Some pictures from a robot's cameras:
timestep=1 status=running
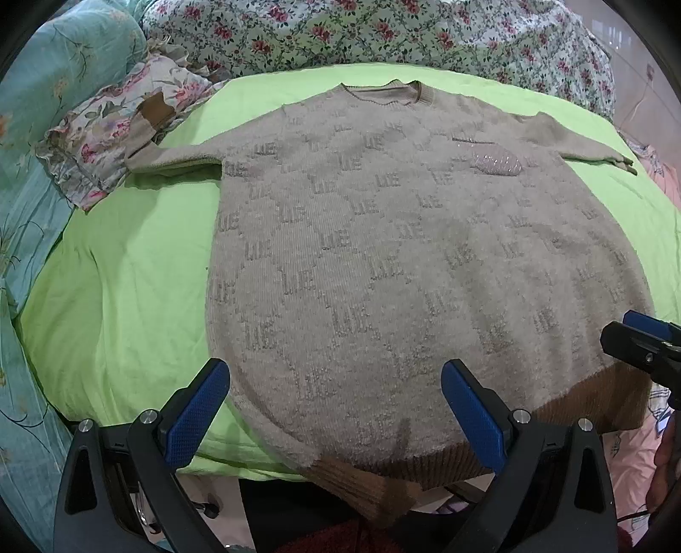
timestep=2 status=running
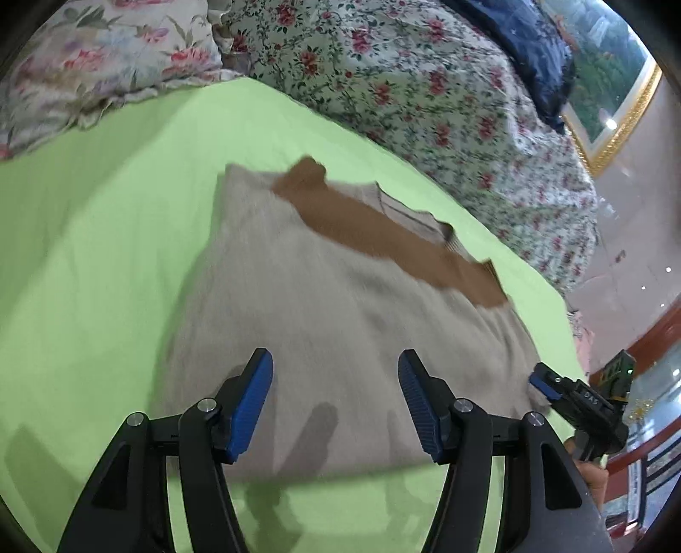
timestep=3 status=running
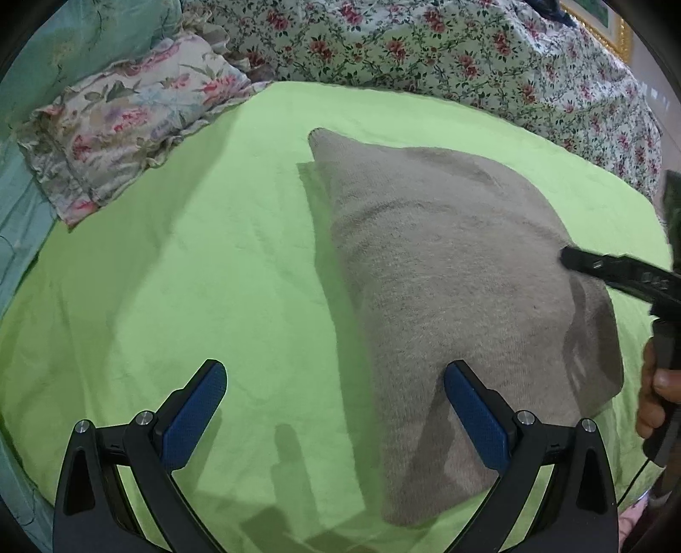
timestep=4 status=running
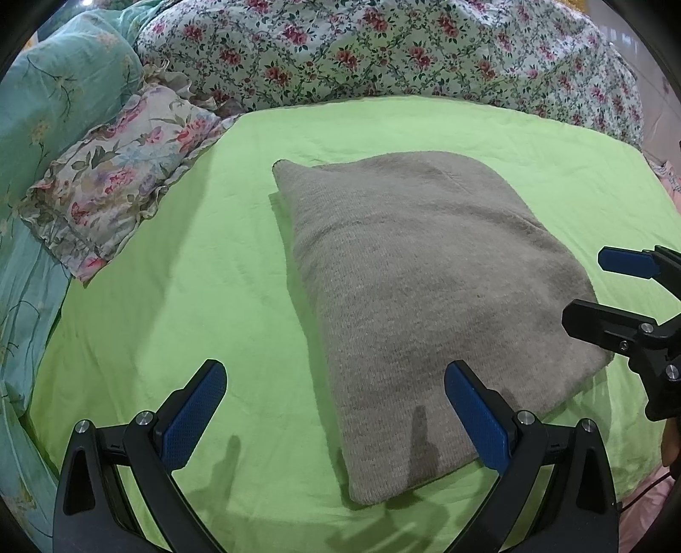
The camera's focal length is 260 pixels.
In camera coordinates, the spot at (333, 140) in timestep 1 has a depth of 11.4 inches.
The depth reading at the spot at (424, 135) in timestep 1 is 11.8 inches.
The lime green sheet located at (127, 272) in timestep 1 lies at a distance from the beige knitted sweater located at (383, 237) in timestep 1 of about 10.6 inches.
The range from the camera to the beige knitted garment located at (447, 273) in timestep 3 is 5.2 inches.
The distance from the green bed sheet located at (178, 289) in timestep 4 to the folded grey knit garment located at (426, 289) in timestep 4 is 9.8 inches.
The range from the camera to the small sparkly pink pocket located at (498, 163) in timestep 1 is 10.6 inches.
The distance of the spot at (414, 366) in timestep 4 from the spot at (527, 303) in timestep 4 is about 3.8 inches.
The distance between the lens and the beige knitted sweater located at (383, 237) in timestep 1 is 8.4 inches.
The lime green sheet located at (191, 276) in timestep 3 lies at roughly 7.6 inches from the camera.
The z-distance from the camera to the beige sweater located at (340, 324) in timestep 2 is 6.8 inches.
